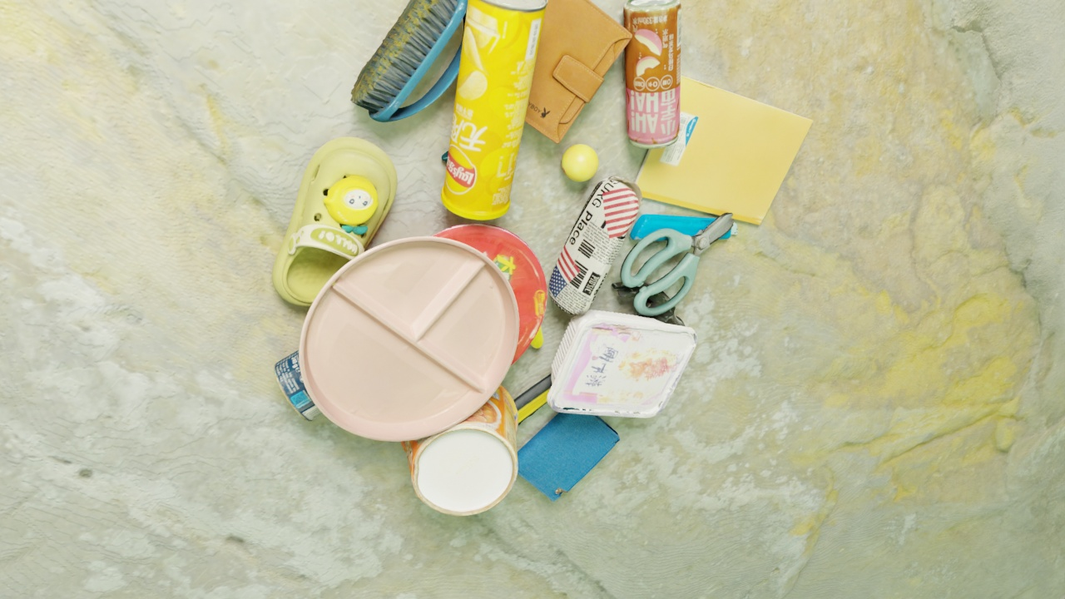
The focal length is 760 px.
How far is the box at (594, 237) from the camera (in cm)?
86.7
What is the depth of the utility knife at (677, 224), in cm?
94.5
